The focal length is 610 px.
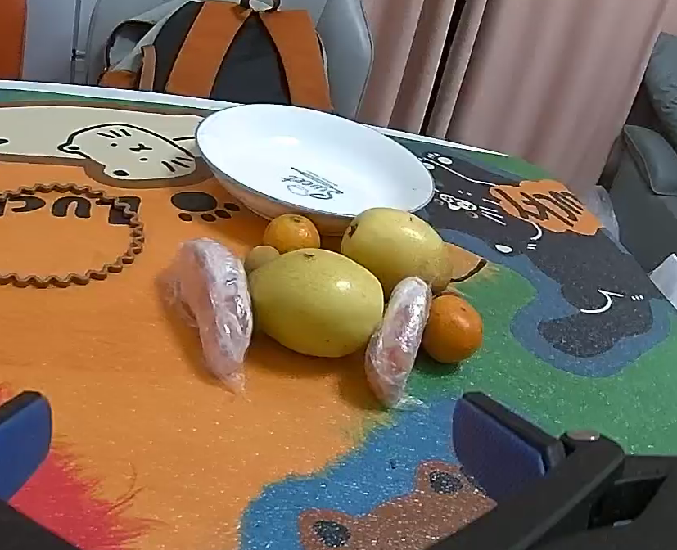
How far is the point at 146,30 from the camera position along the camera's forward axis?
889 mm

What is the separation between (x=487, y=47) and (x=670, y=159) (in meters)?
0.846

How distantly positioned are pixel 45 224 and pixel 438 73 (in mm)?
1643

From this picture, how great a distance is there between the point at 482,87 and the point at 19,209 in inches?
67.70

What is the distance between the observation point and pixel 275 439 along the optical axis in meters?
0.309

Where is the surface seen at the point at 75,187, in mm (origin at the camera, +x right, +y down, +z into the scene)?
(-205, -69, 442)

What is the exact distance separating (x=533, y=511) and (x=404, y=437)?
265mm

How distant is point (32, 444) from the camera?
0.114 m

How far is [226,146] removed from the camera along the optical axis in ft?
1.691

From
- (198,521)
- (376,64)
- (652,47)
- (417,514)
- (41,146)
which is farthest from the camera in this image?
(652,47)

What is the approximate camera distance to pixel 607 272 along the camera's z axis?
1.886ft

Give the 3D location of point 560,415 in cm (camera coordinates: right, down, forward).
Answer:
(15.0, 9.4, 38.3)

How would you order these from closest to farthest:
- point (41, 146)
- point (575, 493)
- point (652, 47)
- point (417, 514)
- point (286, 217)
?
point (575, 493)
point (417, 514)
point (286, 217)
point (41, 146)
point (652, 47)

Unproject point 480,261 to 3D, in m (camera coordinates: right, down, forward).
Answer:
(0.123, -0.011, 0.520)

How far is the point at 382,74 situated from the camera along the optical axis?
179.9 centimetres

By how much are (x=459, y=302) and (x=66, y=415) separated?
247mm

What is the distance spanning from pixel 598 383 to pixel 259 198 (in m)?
0.289

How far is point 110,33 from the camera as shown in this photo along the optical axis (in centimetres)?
88.3

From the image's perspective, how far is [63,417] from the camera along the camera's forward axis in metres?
0.278

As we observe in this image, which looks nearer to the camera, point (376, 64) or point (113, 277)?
point (113, 277)

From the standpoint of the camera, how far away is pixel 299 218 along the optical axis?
425 millimetres

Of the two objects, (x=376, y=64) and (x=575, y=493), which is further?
(x=376, y=64)
